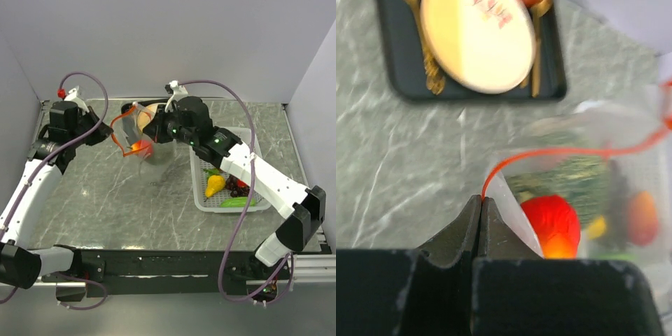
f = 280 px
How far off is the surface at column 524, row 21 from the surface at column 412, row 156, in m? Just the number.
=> 0.327
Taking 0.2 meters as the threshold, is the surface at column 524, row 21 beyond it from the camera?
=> Yes
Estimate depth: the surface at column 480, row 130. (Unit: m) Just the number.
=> 0.463
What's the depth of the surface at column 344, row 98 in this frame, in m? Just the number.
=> 0.353
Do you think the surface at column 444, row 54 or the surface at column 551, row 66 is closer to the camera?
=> surface at column 444, row 54
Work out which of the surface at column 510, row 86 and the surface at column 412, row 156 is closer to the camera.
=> surface at column 412, row 156
